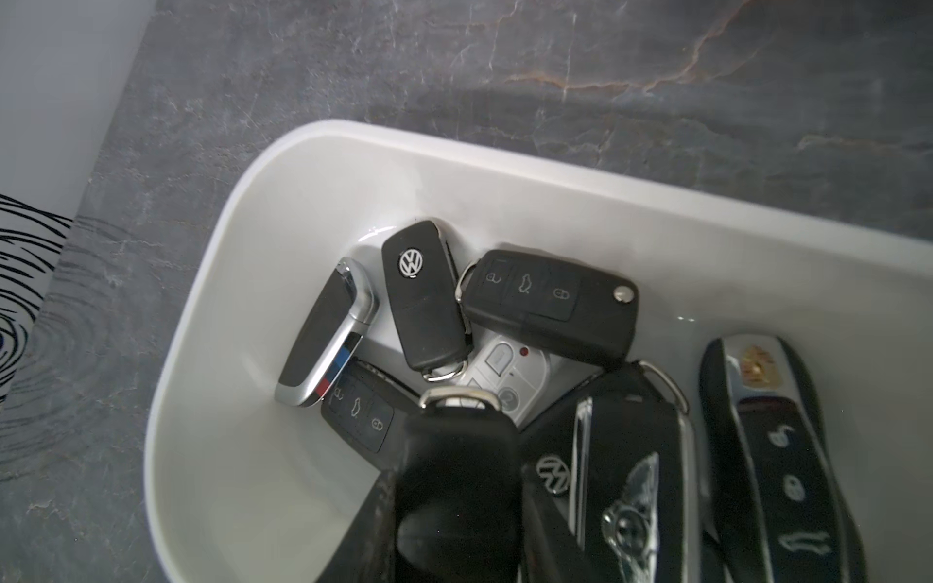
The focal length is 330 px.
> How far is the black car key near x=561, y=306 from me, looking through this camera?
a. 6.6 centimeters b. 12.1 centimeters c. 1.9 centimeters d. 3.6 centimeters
b
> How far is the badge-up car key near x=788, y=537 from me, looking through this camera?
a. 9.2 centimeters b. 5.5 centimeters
a
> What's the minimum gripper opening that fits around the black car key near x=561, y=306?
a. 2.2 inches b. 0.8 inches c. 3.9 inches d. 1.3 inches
d
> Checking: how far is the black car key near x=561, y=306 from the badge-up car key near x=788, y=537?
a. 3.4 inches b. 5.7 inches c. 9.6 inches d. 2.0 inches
a
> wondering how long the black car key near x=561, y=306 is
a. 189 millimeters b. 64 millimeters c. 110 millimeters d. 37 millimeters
b
